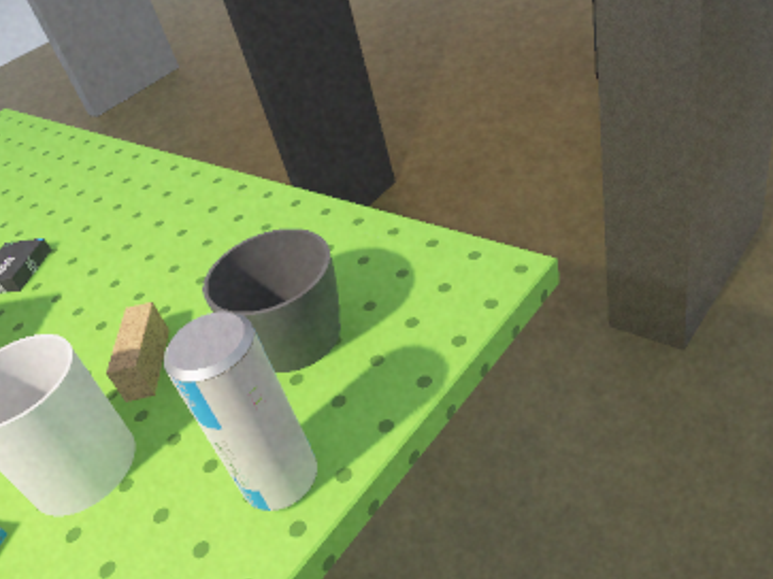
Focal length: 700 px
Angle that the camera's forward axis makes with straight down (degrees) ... 51
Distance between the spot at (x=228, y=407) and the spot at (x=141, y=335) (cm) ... 21
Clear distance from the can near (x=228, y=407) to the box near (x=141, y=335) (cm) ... 12
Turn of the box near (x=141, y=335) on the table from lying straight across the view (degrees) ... 84
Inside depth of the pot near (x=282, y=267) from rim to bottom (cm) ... 7
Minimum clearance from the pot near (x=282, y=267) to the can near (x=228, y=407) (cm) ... 6
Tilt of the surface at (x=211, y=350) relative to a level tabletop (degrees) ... 0
